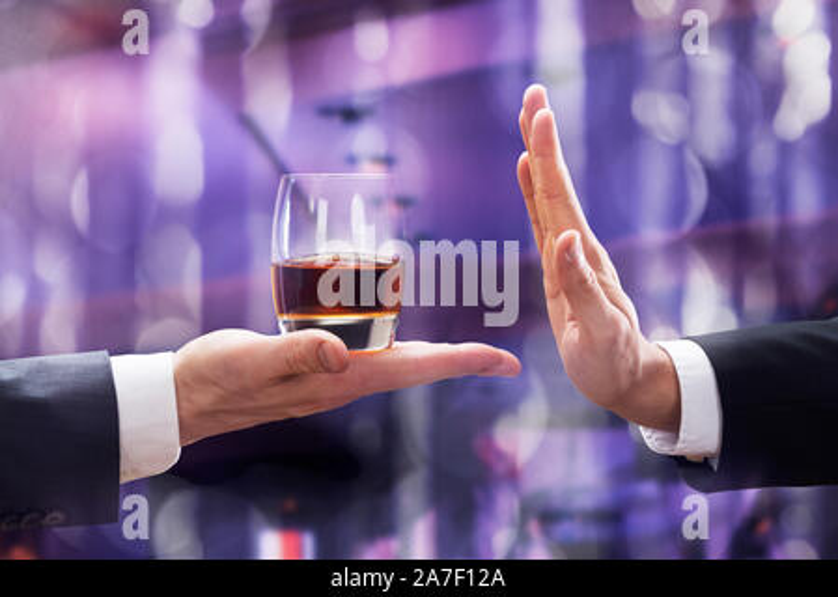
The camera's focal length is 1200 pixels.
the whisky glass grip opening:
0.069 metres
